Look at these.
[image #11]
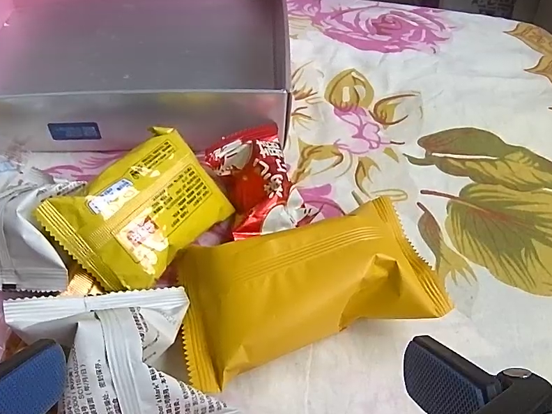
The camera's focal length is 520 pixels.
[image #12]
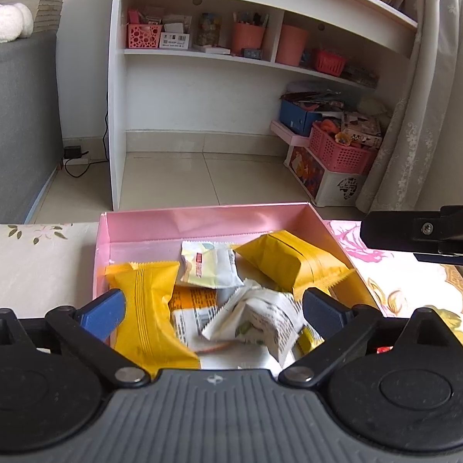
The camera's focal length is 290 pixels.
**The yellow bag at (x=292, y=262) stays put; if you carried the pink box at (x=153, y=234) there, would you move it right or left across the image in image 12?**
Right.

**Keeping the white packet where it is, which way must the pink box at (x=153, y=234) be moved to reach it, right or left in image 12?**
Right.

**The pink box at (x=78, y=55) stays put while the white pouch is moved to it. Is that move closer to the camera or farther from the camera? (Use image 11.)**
Farther.

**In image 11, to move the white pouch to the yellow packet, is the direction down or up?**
Up.

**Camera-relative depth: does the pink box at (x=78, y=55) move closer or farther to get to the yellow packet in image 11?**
Closer.

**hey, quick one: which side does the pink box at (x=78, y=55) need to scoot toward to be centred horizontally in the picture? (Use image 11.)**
Right.

